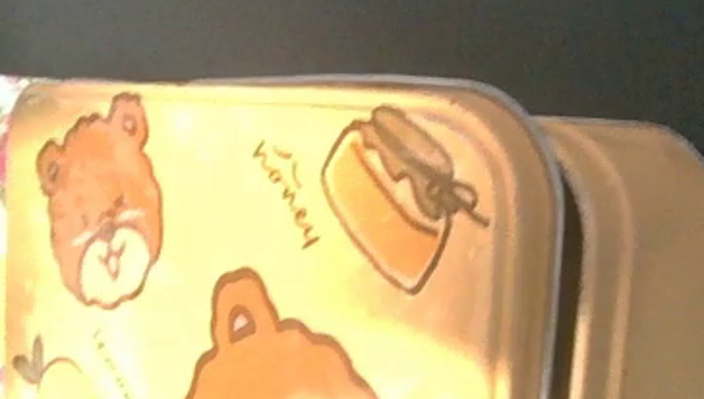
**For this image, determine the depth of point x=467, y=270. Answer in meters. Just the number.**
0.120

**From this vantage point, how far off is point x=505, y=266, in meters? Just the number.**
0.115

**which is nearer, point x=171, y=66 or point x=366, y=97**
point x=366, y=97

**What distance is point x=190, y=221 from the camera at, in meters? Just the number.**
0.181

**Say how far point x=366, y=97 is from point x=76, y=266. Answer in meters. Just the number.**
0.119

